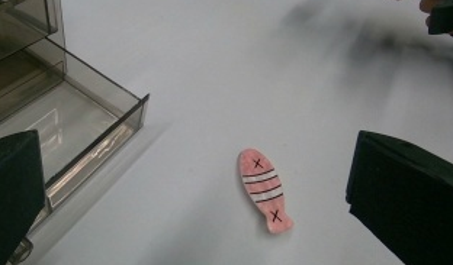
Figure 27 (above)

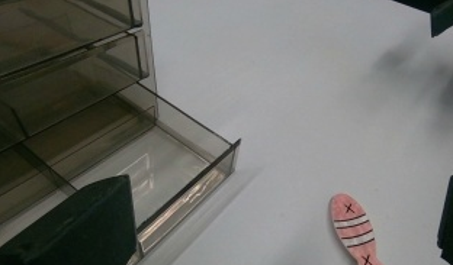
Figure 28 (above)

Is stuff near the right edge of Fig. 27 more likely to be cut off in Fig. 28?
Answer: yes
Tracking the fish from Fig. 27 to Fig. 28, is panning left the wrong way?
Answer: yes
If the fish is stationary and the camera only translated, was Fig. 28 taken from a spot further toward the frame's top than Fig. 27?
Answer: yes
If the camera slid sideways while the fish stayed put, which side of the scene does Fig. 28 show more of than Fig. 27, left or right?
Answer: left
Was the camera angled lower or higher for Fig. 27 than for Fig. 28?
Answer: lower
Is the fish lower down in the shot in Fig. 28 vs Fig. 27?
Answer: yes
